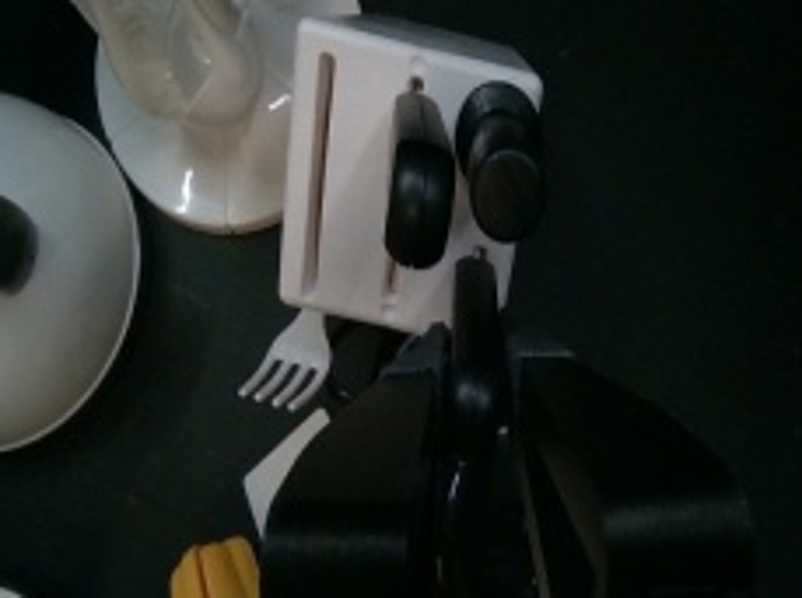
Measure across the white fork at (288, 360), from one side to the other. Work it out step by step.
Real size ~ 2.0 cm
Edge pixels: (270, 347), (320, 385)
Size in pixels = sqrt((320 - 270)**2 + (385 - 347)**2) = 63 px
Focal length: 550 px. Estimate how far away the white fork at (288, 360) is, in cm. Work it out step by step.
Distance from the camera = focal length * real size / size in pixels = 550 * 2.0 / 63 = 17.5 cm
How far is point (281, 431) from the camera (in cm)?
25.5
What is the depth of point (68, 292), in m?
0.22
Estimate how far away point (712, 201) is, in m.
0.27
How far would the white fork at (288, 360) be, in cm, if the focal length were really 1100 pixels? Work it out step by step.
Distance from the camera = focal length * real size / size in pixels = 1100 * 2.0 / 63 = 34.9 cm
